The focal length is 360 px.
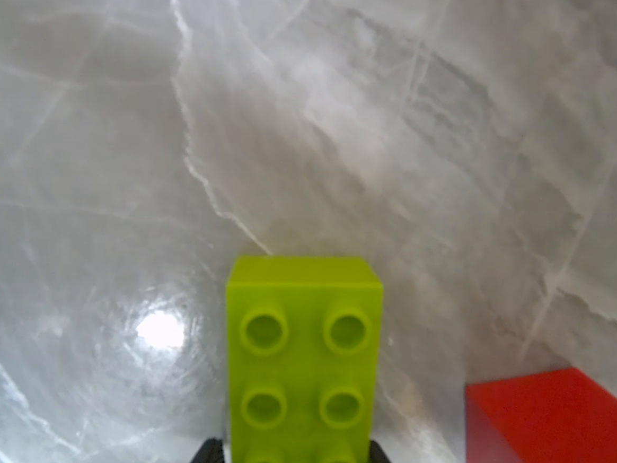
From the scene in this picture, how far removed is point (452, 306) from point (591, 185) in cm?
4.2

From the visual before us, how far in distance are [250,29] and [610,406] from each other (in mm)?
116

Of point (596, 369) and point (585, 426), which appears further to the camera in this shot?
point (596, 369)

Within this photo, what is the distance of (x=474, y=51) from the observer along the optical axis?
8.3 centimetres

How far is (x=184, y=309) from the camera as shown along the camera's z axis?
89mm

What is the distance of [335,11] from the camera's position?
0.079 metres

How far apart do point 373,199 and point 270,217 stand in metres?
0.025

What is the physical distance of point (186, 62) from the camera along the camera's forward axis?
0.255 feet

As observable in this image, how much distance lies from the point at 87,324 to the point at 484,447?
0.108m

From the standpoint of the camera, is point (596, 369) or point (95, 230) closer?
point (95, 230)

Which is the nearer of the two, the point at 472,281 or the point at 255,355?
the point at 255,355

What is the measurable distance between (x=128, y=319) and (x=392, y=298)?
0.068m

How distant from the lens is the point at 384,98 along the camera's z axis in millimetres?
83

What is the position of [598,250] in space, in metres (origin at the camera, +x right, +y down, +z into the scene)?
(0.074, 0.005, 0.096)

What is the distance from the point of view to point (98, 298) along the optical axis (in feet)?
0.283

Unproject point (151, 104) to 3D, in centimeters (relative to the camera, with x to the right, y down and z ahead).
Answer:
(-3.5, -2.6, 7.9)

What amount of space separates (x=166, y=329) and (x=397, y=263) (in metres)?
0.061

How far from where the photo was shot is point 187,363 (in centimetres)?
9.2

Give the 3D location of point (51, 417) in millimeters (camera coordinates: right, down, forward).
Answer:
(-71, 48, 92)

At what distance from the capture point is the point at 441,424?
0.339 feet

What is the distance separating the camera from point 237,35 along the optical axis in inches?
3.06
